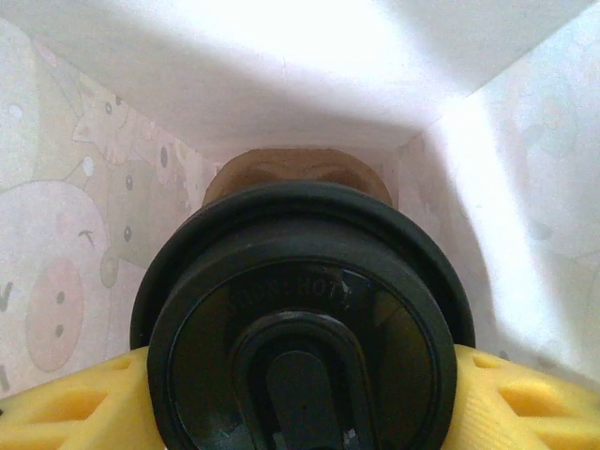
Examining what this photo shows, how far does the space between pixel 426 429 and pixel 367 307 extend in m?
0.031

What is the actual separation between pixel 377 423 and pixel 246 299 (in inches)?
1.62

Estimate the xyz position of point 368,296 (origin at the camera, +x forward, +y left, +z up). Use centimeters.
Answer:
(7.7, -1.4, -1.4)

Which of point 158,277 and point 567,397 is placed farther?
point 158,277

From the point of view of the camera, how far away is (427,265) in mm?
91

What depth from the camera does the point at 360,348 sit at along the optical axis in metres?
0.079

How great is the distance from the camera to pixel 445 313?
0.307 ft

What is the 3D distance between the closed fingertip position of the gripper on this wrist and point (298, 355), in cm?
1.8

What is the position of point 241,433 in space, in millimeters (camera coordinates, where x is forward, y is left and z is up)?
(82, 13, -46)

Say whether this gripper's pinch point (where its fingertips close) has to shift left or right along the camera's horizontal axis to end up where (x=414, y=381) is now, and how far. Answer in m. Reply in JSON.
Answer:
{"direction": "right", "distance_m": 0.024}

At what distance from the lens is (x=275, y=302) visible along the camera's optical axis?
0.254 feet

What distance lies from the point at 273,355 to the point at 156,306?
0.113 ft

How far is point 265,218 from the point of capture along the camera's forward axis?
8.6 centimetres

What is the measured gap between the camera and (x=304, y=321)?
0.249 feet

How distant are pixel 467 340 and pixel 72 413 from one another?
9.0 cm

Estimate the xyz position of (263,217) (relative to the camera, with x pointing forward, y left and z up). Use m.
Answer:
(0.087, 0.009, 0.003)

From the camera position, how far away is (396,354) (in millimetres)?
80

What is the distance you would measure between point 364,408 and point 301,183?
0.169 feet

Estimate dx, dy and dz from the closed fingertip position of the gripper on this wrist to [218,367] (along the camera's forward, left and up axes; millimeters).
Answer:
(-14, 18, 5)

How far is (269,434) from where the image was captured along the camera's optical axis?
8.1 centimetres

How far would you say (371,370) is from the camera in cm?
8.1

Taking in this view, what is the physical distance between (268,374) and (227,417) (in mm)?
15
